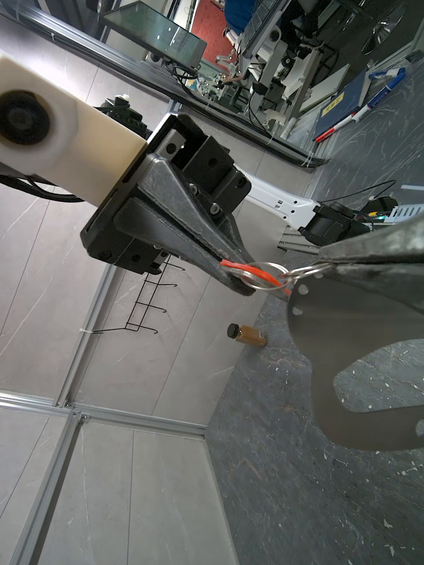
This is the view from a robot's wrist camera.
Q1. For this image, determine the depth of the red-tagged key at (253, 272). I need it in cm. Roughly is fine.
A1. 10 centimeters

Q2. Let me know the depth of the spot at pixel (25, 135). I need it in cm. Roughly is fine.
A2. 9 centimeters

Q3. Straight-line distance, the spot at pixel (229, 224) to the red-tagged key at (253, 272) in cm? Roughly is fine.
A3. 6 centimeters

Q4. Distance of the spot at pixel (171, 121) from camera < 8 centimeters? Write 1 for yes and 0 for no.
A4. 0

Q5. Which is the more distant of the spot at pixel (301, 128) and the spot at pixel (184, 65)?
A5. the spot at pixel (301, 128)

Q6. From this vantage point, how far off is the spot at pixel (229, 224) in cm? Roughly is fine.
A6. 15 centimeters

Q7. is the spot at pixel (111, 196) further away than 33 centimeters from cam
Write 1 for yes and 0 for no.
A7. 0

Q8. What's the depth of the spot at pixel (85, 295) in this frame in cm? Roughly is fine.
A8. 73 centimeters

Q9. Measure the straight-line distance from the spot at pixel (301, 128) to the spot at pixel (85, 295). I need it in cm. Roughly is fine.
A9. 101 centimeters

